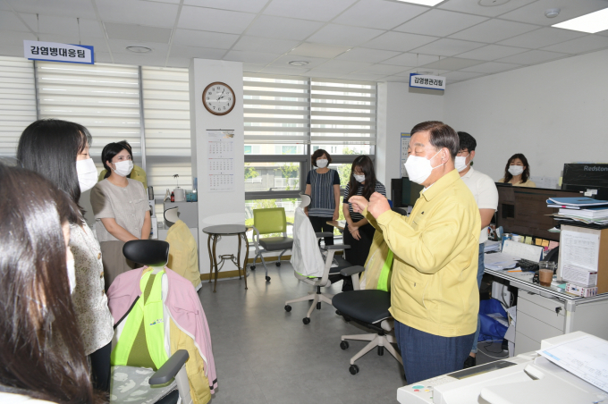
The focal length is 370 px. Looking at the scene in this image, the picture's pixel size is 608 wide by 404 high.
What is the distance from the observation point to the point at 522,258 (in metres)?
2.94

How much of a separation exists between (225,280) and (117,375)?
338cm

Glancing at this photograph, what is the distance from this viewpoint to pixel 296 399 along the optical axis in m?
2.46

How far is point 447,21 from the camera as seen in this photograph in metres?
3.46

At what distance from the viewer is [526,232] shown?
2.98m

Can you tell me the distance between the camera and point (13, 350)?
507mm

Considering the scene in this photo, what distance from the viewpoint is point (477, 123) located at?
5.93m

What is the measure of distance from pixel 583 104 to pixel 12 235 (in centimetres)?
563

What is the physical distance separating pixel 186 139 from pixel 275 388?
13.6 feet

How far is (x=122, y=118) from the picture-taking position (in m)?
5.32

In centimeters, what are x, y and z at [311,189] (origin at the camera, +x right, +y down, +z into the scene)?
(10, -16, 502)

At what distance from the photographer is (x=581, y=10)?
3.17 meters

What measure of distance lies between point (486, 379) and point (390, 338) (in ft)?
6.37

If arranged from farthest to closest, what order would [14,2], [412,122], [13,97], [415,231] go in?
[412,122], [13,97], [14,2], [415,231]

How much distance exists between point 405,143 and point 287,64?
8.37 ft

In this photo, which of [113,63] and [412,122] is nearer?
[113,63]

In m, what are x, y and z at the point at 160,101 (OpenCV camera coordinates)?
(-2.14, -1.50, 5.47)

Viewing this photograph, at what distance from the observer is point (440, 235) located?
1.39 meters

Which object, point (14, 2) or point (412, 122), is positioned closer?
point (14, 2)

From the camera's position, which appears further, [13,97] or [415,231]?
[13,97]

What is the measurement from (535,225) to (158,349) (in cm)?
281

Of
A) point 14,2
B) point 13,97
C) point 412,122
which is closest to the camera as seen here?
point 14,2

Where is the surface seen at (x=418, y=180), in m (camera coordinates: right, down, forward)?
(0.52, -0.10, 1.68)
